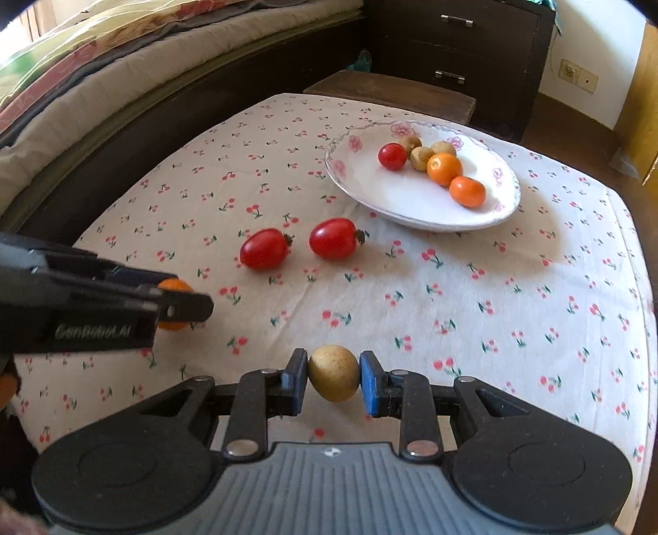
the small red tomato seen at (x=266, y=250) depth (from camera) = 21.4 cm.
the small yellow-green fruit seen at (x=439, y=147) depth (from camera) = 27.9 cm.
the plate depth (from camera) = 26.6 cm.
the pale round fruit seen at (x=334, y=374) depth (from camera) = 12.9 cm.
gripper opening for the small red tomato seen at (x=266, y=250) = 3.1 cm.
